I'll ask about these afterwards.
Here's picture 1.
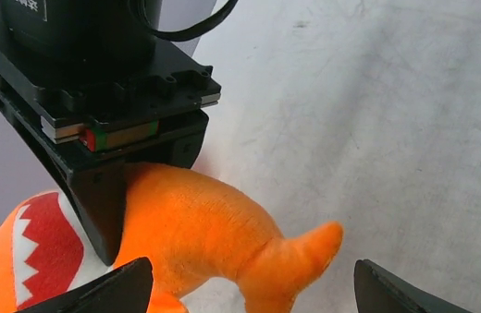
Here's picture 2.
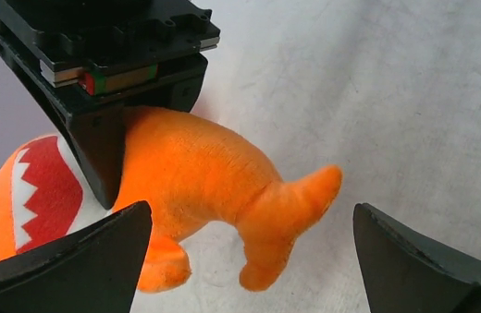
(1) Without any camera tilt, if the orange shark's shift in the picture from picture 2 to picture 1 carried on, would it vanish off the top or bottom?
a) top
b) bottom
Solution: b
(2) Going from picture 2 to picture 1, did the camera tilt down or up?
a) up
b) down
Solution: a
